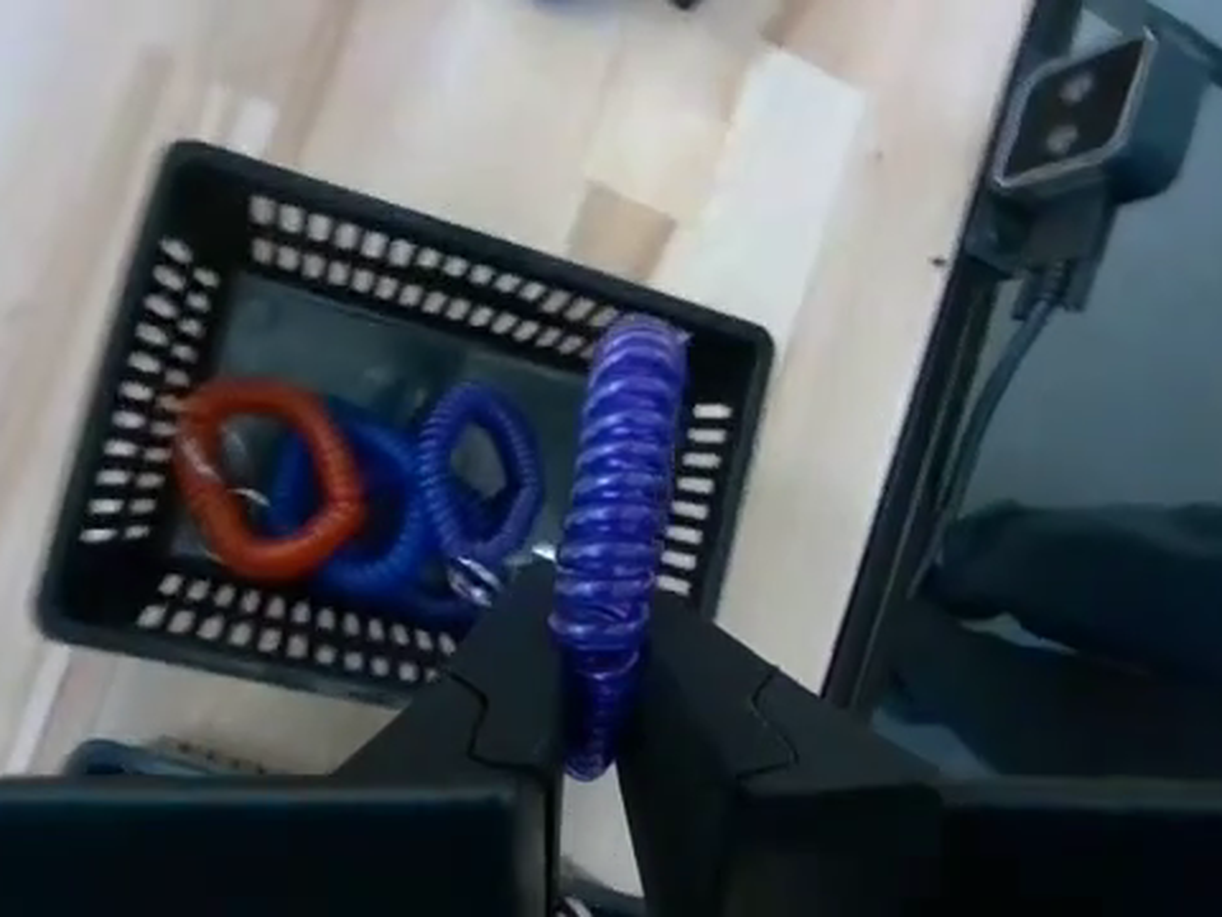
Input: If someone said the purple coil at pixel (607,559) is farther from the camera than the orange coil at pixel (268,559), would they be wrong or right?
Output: Wrong
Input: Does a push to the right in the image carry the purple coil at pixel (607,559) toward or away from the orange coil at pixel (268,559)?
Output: Away from
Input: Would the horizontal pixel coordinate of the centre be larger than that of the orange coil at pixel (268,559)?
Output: Yes
